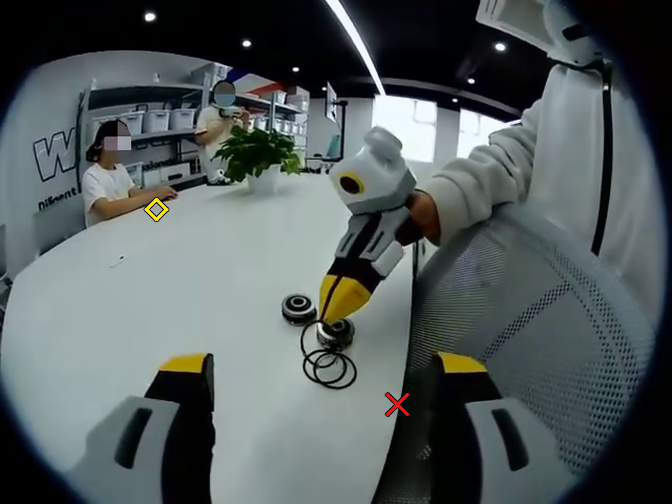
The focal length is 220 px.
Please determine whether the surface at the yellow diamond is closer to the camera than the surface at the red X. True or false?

false

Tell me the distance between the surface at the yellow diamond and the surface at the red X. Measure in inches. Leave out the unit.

40.5

